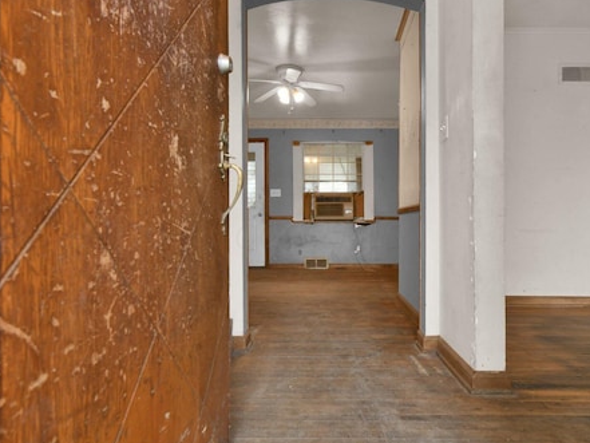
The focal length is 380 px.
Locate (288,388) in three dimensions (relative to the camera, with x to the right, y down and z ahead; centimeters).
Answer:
(-3, 83, 184)

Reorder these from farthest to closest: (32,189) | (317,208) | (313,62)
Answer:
(317,208) > (313,62) > (32,189)

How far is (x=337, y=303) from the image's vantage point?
3.80m

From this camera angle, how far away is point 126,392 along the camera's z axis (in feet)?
2.38

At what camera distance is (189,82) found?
3.31ft

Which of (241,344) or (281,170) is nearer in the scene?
(241,344)

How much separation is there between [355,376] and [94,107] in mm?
1782

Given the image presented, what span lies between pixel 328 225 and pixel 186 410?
602cm

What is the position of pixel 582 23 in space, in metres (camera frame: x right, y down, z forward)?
(2.76, -1.89, 3.49)

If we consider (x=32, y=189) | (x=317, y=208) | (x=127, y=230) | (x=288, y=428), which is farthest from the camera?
(x=317, y=208)

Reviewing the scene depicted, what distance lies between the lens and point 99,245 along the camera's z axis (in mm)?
662

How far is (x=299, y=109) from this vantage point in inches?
248

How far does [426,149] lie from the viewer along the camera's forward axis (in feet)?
7.90

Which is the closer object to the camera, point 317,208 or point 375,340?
point 375,340

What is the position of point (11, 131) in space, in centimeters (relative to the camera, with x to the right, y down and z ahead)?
(-35, -11, 50)

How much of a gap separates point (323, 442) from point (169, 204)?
106 centimetres

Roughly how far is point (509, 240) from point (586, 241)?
29.9 inches

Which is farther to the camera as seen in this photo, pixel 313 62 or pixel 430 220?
pixel 313 62

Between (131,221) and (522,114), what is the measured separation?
3956 mm

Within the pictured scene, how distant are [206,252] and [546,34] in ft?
13.7

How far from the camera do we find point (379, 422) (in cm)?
149

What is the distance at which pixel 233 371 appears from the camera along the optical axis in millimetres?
2063

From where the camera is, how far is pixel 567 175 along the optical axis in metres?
3.56
